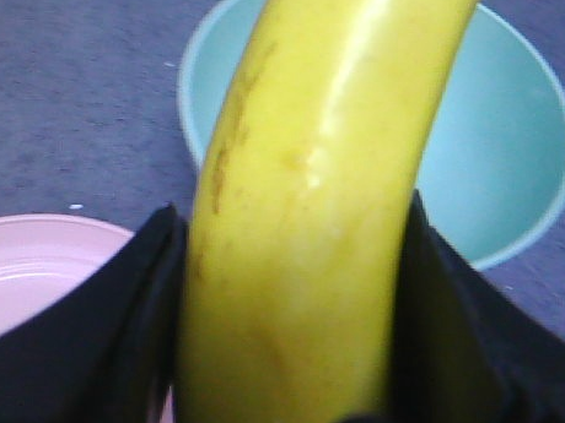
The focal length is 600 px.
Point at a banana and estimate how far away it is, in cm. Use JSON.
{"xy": [308, 172], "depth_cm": 9.7}
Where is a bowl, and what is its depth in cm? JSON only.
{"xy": [498, 174], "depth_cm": 33.4}
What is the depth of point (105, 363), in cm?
7.4
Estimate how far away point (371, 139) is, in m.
0.100
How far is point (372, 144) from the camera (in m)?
0.100
